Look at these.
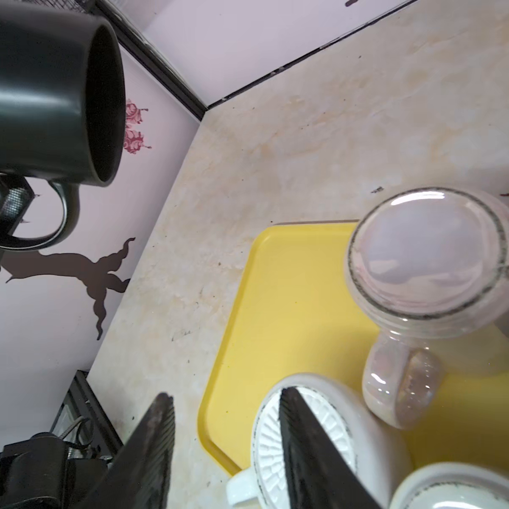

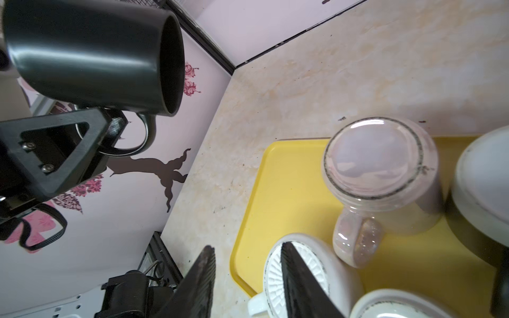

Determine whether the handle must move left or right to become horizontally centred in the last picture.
left
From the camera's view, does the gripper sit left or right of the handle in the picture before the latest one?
left
